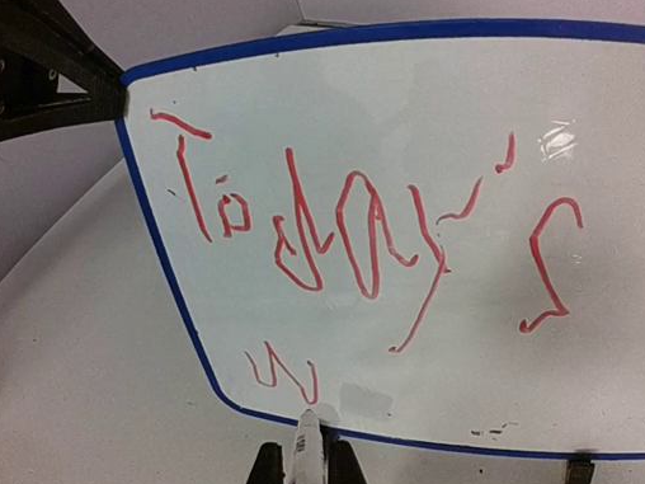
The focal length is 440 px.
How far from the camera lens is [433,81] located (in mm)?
130

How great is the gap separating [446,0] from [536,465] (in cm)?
53.6

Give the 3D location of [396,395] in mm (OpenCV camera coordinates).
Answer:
(38, 78, 210)

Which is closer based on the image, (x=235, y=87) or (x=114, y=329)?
(x=235, y=87)

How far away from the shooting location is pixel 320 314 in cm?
19.7

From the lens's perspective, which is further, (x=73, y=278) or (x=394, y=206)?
(x=73, y=278)

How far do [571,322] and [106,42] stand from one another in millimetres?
570

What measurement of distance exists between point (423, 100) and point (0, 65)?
178mm

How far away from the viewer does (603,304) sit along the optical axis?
149 millimetres

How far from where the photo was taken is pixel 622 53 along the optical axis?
0.342ft

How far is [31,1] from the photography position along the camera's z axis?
0.151 m

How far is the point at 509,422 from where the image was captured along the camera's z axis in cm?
19.7

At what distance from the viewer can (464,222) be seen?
15.2 centimetres

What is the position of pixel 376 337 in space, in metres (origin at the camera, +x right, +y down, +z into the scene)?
(0.024, 0.043, 0.194)

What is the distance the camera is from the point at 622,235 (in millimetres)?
133

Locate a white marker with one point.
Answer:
(307, 452)

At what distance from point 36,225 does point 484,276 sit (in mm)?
567

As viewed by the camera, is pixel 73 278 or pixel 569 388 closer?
pixel 569 388
